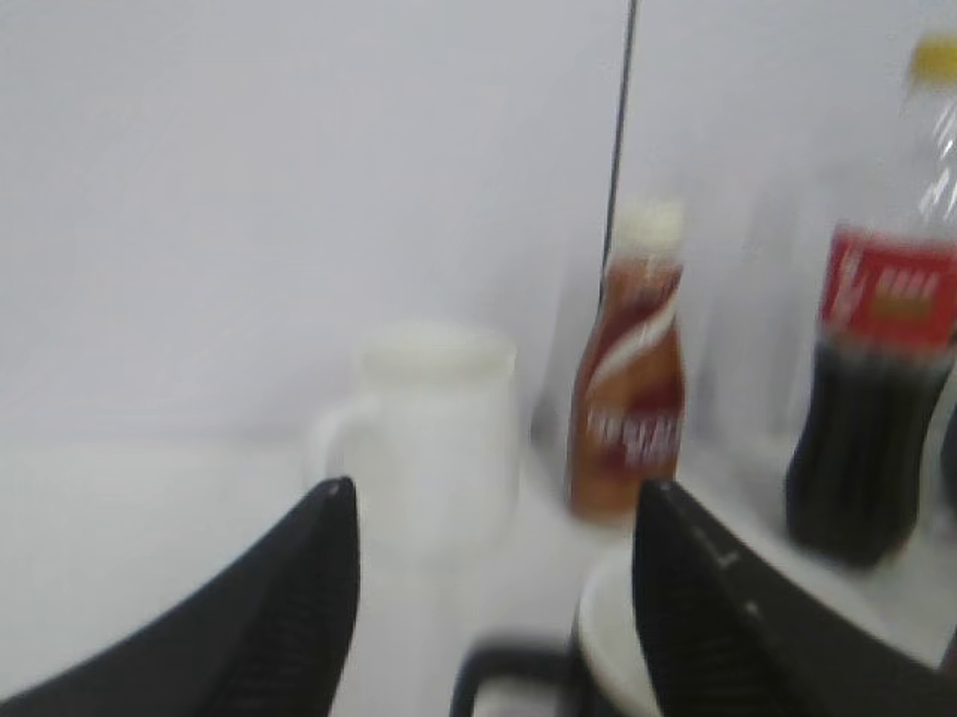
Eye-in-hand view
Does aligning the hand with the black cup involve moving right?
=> yes
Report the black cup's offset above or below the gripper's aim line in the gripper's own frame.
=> down: 65 mm
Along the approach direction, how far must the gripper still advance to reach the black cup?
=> 38 mm
